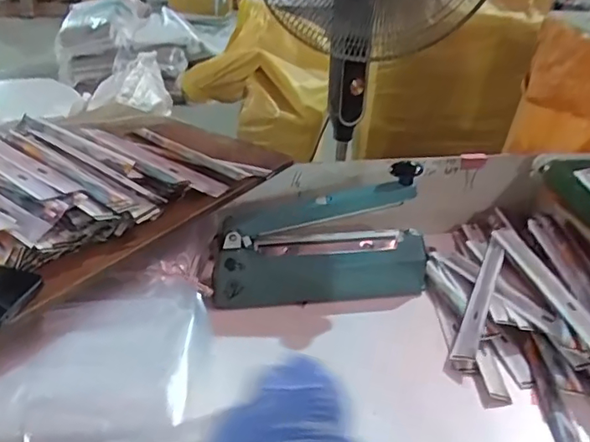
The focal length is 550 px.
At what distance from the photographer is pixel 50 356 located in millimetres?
562

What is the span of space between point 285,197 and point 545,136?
1.939ft

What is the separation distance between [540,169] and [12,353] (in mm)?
840

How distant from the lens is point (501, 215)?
98.1 cm

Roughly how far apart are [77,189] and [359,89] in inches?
26.07

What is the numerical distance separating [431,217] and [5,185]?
671 millimetres

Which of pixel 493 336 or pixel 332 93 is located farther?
pixel 332 93

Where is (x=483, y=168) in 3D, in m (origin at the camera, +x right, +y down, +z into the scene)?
(0.325, -0.090, 0.943)

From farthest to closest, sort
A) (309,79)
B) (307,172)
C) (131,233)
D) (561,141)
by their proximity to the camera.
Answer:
(309,79) → (561,141) → (307,172) → (131,233)

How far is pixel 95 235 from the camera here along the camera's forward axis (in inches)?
25.65

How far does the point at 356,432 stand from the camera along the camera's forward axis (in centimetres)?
69.3

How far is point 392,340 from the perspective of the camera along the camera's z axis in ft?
2.438

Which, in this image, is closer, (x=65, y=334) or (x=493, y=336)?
(x=65, y=334)

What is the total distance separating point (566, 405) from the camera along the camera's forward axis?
0.639m

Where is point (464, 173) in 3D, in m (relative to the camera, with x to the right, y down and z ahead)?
(0.292, -0.081, 0.943)

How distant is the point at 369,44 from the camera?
112.2 centimetres

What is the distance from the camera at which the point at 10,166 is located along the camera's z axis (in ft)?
2.159

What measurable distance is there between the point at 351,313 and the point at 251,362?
0.174 m

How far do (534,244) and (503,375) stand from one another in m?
0.294

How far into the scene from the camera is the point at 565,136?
3.692 feet

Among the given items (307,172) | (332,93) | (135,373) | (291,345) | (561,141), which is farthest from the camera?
(332,93)

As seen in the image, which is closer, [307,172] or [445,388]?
[445,388]

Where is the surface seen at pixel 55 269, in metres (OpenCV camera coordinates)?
(-0.257, 0.053, 0.589)
